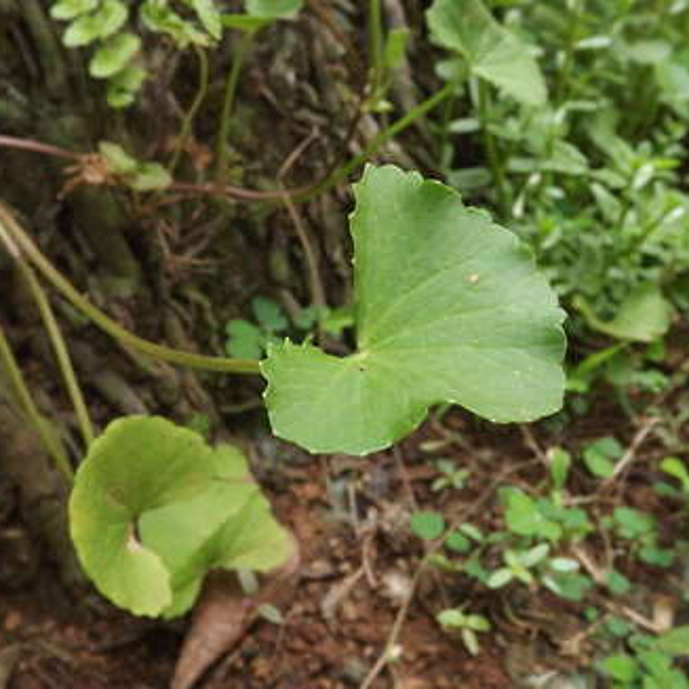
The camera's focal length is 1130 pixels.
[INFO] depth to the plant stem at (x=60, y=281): 8 inches
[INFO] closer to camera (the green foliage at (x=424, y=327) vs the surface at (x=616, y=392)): the green foliage at (x=424, y=327)
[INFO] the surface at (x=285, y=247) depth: 10 inches
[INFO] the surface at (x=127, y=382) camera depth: 9 inches
